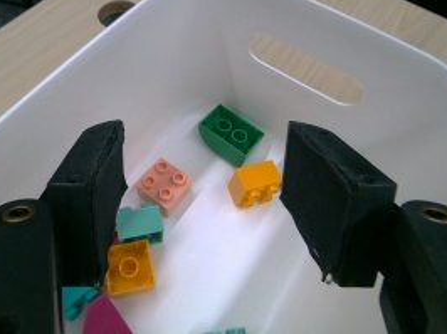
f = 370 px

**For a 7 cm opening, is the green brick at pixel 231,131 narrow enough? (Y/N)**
Y

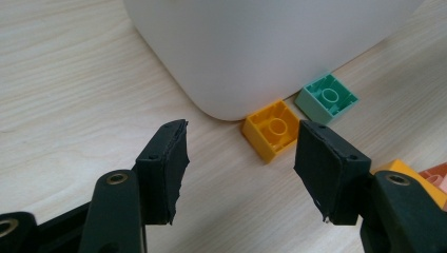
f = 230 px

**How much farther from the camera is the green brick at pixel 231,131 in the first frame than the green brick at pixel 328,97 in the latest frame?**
13.2 cm

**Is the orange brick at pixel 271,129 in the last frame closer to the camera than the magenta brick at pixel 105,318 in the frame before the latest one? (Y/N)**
Y

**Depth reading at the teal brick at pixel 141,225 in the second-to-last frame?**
25.2 cm

